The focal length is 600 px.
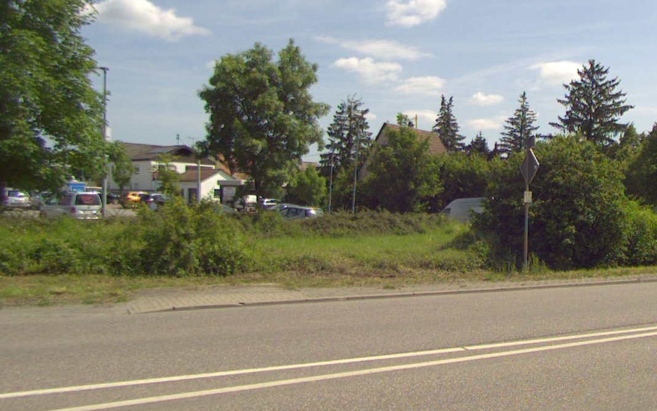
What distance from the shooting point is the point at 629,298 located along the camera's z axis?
383 inches

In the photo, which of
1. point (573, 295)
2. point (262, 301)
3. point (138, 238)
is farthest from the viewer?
point (138, 238)

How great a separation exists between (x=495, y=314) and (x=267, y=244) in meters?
11.2

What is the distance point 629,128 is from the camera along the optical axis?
184 ft

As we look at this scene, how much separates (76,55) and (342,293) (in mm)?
14206

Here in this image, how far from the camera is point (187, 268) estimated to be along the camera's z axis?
15.0m

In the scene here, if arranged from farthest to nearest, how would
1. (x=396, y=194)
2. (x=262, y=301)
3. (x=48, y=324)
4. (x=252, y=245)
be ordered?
(x=396, y=194)
(x=252, y=245)
(x=262, y=301)
(x=48, y=324)

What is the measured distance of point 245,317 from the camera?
8341mm

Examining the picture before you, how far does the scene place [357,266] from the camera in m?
16.7

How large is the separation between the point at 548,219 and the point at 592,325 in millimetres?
11844

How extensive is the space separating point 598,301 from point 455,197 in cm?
3402

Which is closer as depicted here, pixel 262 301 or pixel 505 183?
pixel 262 301

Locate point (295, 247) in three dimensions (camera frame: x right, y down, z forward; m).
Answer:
(-0.96, 1.23, 18.92)

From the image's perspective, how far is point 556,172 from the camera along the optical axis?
1948 centimetres

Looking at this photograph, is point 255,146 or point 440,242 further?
point 255,146

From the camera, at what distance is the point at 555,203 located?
1913cm

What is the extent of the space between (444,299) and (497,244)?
35.6 feet

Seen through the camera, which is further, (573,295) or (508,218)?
(508,218)

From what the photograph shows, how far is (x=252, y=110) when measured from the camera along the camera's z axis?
83.0 feet

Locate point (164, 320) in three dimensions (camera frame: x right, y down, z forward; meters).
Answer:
(-2.04, 1.41, 8.14)

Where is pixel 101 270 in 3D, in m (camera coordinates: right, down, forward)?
(-4.86, 1.38, 14.19)

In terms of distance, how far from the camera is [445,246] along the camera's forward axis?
20108mm

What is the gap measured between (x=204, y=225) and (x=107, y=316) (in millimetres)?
7497
